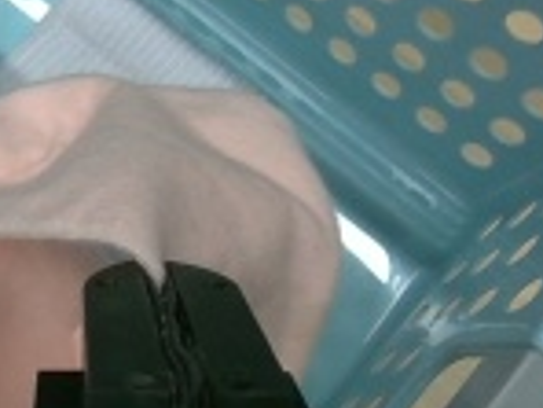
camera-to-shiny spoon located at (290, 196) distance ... no shiny spoon in view
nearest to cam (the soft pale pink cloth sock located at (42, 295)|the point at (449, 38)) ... the soft pale pink cloth sock located at (42, 295)
